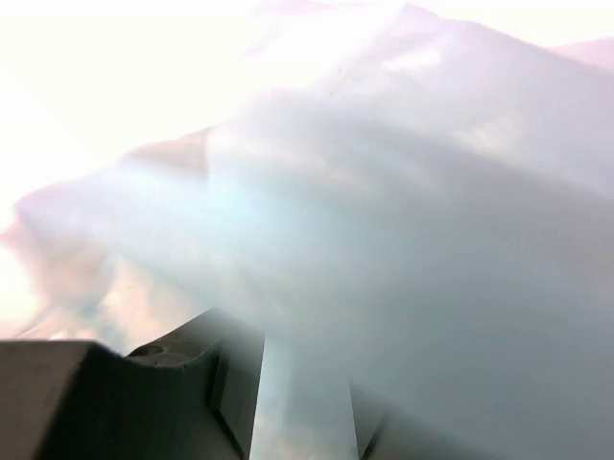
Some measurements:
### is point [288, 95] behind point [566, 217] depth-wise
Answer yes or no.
Yes.

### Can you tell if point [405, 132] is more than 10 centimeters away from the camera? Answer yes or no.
Yes.

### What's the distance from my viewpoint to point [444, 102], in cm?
Approximately 21.7 centimeters.

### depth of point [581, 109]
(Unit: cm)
Approximately 19.6 centimeters.

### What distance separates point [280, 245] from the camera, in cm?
Approximately 21.3 centimeters.

